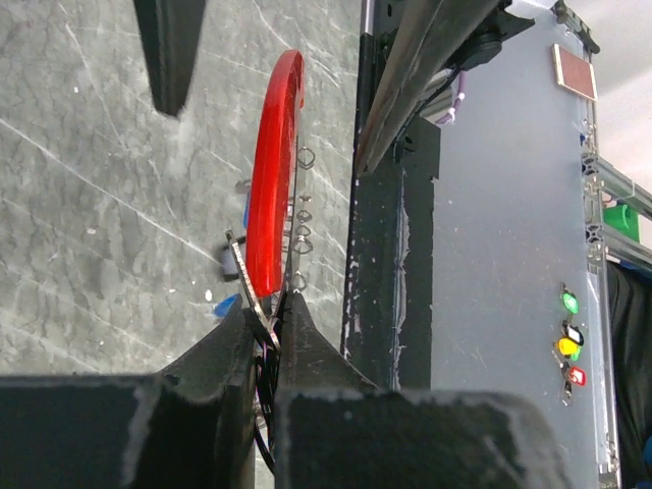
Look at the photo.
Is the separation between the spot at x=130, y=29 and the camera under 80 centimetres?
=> Yep.
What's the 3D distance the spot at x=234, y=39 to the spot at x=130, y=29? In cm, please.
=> I get 9.0 centimetres.
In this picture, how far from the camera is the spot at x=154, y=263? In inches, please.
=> Estimated at 12.2 inches.
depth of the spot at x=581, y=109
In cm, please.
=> About 81.6 centimetres from the camera.
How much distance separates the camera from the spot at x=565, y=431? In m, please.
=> Approximately 0.630 metres.
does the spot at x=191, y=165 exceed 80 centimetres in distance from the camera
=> Nope.
